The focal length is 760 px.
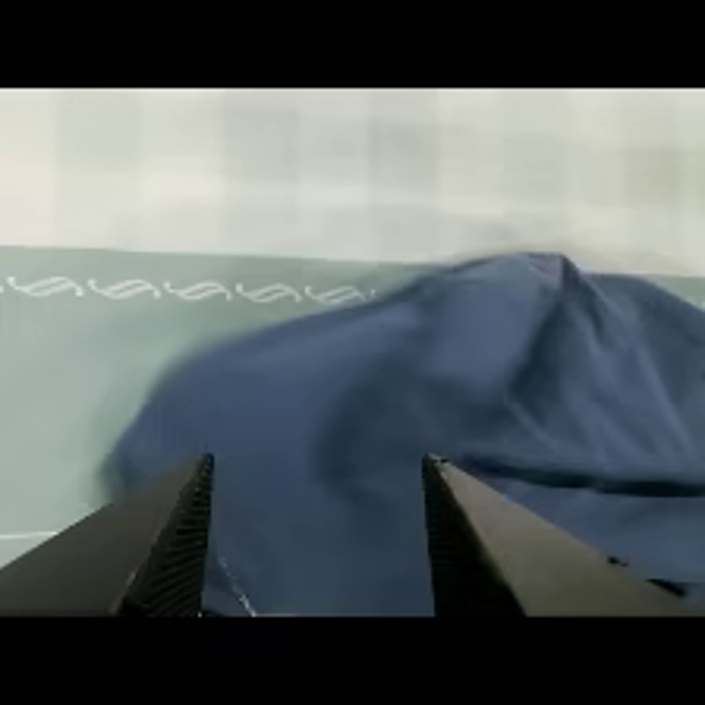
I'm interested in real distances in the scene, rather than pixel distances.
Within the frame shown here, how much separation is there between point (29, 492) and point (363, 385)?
16.0 cm

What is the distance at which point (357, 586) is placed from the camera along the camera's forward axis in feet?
1.191

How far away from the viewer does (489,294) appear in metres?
0.397

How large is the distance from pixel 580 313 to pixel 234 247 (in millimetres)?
189

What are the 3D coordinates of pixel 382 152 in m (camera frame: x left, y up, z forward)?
(-0.028, 0.110, 0.392)

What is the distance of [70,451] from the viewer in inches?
13.24

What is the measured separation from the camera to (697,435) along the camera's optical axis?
0.419m

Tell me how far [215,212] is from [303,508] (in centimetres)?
14.8

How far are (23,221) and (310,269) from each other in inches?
5.26

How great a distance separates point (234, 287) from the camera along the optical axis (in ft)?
1.194

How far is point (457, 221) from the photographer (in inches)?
15.74

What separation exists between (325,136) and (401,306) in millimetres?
95

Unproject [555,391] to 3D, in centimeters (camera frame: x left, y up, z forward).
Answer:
(-12.0, -1.4, 40.1)

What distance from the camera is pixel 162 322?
0.353 meters

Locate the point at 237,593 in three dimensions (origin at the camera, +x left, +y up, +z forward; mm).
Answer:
(42, -105, 348)

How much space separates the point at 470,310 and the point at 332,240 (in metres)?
0.080

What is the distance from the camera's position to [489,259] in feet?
1.320

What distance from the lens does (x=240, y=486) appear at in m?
0.353
